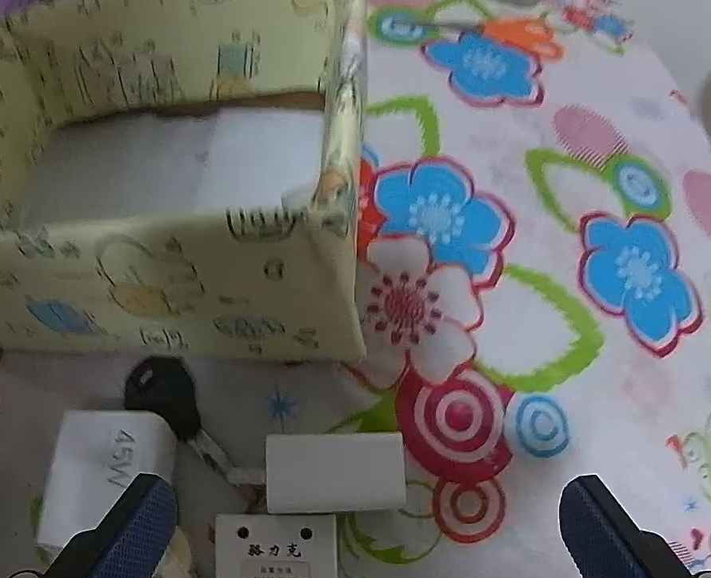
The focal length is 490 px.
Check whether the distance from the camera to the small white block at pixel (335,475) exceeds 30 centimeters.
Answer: No.
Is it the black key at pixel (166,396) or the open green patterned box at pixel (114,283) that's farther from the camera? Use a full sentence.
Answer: When the black key at pixel (166,396) and the open green patterned box at pixel (114,283) are compared by camera distance, the farther is the black key.
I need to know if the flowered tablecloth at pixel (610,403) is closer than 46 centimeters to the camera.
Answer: Yes.
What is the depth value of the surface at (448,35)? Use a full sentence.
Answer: From the lens, the surface at (448,35) is about 32.0 centimeters away.
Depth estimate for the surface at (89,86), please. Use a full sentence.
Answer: The depth of the surface at (89,86) is 22.8 centimeters.
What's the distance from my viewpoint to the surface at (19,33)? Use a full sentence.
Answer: From the lens, the surface at (19,33) is about 19.3 centimeters away.
